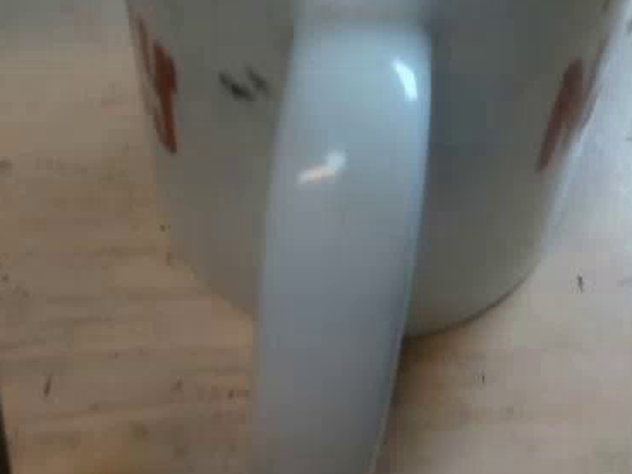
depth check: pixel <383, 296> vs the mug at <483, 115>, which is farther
mug at <483, 115>
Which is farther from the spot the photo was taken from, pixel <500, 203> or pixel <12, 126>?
pixel <12, 126>
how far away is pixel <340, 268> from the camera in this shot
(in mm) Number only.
110
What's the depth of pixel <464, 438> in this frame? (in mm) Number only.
177
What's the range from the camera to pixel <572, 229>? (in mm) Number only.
206
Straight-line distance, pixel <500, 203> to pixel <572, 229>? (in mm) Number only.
48
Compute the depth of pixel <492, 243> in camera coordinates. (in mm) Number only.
171
